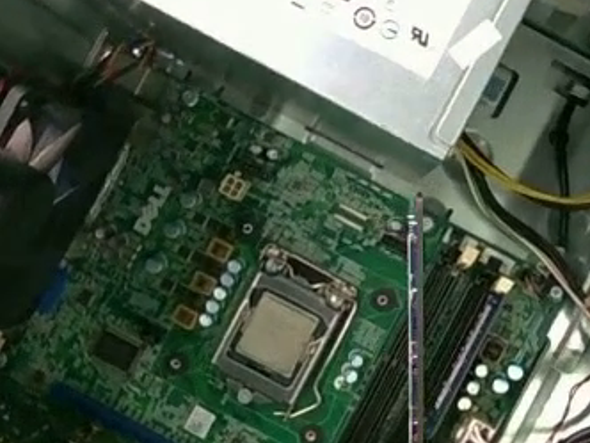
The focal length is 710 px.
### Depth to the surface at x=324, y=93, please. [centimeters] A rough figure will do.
21

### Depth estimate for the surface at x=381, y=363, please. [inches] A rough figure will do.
13

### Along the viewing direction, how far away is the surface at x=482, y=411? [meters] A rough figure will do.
0.34

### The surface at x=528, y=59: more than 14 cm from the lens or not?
Yes

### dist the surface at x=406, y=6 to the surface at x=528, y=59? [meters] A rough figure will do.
0.17

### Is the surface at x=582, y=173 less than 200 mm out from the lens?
No

